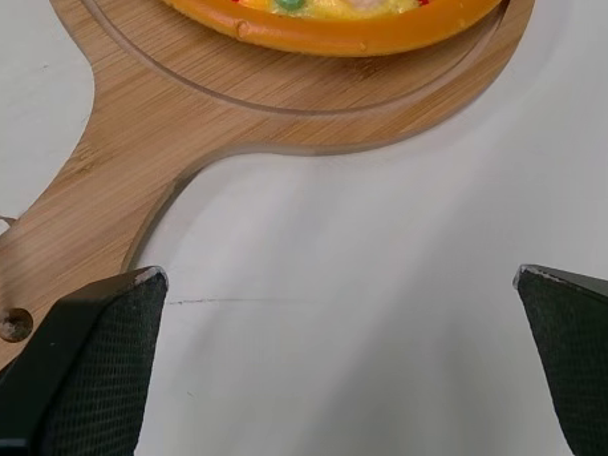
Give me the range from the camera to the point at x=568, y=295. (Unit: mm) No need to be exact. 85
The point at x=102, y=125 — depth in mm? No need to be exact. 163
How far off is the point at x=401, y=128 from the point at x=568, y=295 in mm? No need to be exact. 102
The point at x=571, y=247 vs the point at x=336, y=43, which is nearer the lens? point at x=336, y=43
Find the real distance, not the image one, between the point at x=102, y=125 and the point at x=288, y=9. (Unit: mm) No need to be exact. 68
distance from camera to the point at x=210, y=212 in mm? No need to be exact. 174
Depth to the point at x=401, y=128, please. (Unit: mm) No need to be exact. 175
